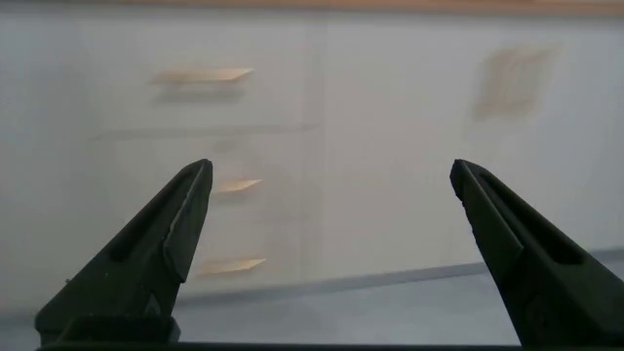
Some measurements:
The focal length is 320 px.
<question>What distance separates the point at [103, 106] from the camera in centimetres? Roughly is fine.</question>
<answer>55cm.</answer>
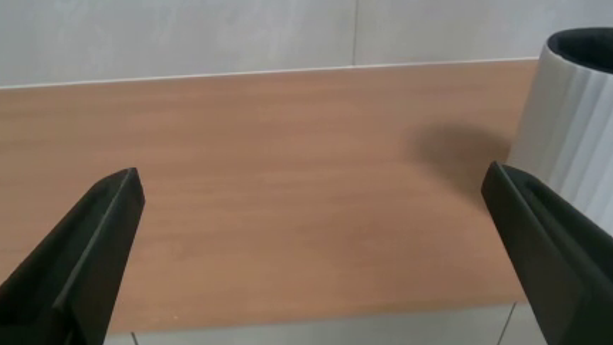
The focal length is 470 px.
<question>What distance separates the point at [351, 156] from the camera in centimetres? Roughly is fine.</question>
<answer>63cm.</answer>
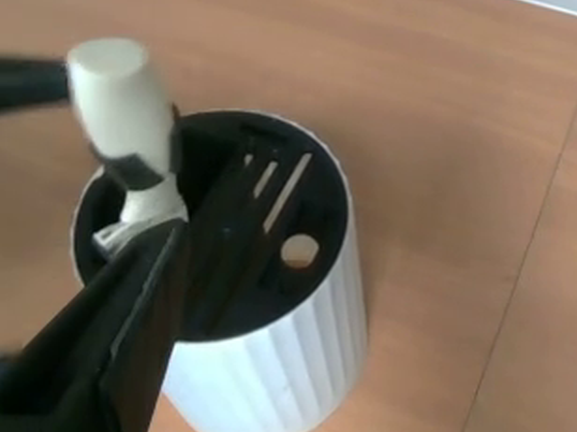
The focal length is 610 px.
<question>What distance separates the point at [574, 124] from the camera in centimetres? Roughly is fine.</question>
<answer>57cm.</answer>
